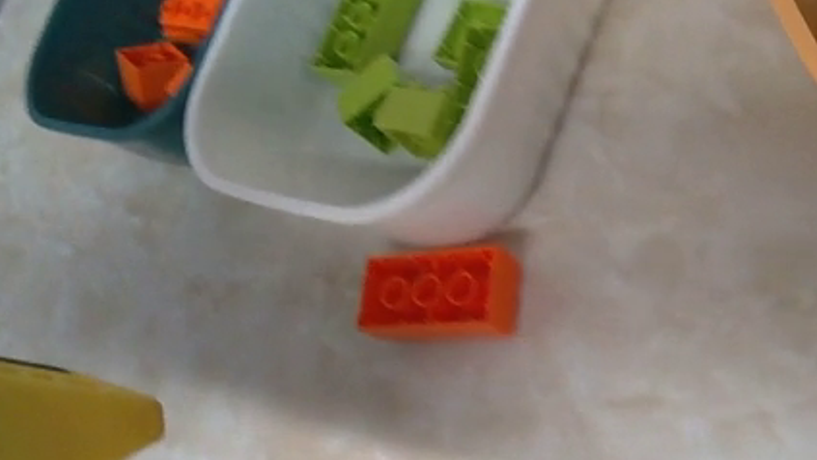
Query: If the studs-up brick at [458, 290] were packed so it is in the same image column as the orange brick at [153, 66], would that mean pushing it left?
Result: yes
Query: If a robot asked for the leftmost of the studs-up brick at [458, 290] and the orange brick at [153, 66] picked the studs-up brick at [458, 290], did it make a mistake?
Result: yes
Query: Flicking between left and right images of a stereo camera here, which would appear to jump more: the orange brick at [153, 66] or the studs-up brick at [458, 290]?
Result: the studs-up brick
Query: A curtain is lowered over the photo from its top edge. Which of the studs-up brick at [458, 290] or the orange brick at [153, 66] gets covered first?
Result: the orange brick
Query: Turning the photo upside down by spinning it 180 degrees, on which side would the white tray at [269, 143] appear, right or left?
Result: right
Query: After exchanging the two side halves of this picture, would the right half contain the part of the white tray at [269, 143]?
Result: yes
